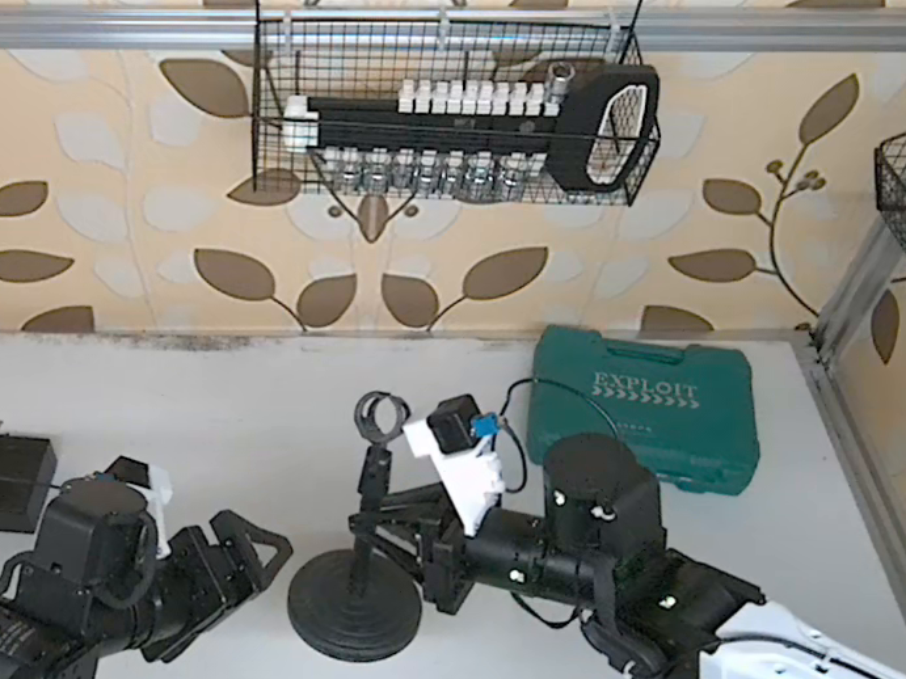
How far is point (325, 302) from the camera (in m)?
1.225
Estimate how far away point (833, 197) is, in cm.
110.6
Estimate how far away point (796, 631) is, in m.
0.555
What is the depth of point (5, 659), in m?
0.549
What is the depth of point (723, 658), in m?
0.555
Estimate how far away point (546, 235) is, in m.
1.138
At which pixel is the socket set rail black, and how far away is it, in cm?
(429, 136), 86.0 cm
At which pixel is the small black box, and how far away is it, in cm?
(9, 465), 106.1 cm
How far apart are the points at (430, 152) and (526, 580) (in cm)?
41.2
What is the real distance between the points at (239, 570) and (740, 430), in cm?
66.6
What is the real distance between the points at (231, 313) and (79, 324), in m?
0.199
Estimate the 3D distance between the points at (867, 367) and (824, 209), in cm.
22.4
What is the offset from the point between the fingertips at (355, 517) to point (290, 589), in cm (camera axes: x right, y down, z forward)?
-5.2, 6.5, 5.4
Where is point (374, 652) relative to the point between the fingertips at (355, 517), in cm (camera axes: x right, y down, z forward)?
1.5, 10.6, 0.7
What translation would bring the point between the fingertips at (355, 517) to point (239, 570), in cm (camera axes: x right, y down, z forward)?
-8.6, 3.3, -6.0
